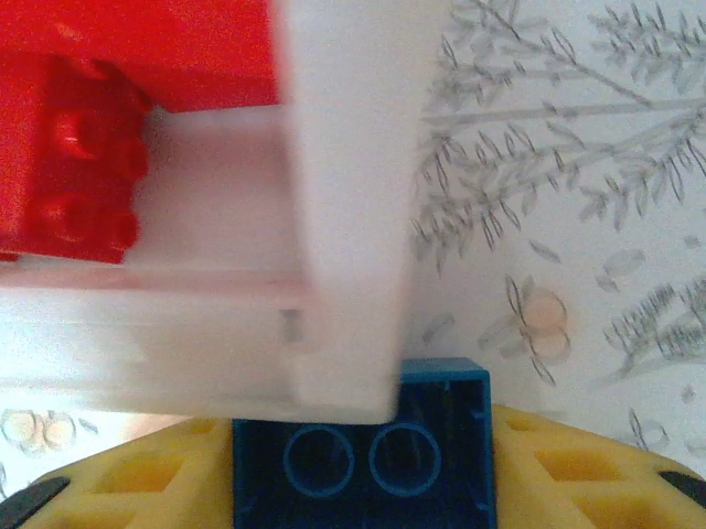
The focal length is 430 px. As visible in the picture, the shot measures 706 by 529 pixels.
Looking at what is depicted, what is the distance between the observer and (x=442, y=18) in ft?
0.348

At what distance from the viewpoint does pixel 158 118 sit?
10.6 cm

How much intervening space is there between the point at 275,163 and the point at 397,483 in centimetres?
7.4

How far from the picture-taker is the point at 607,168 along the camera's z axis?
0.333ft

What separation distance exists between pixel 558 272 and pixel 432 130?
0.148ft

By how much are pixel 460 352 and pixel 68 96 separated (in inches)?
3.73

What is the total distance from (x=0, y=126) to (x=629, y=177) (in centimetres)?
12.9

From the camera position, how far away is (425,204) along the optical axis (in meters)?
0.103

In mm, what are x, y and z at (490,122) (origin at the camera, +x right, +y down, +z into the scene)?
(32, -34, 104)

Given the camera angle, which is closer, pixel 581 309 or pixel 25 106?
pixel 25 106

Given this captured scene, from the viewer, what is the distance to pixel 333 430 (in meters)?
0.077

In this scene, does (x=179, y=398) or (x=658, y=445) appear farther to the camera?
(x=658, y=445)

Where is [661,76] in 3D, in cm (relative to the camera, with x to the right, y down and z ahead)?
(7.3, -4.5, 10.2)

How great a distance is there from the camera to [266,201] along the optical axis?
0.103 meters

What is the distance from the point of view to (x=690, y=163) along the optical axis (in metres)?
0.100

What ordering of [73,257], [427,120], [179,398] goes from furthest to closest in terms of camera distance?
[427,120] → [73,257] → [179,398]

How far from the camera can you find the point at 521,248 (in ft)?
0.333

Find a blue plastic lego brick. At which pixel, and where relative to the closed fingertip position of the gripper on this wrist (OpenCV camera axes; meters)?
(362,473), offset (0.000, 0.004, -0.012)
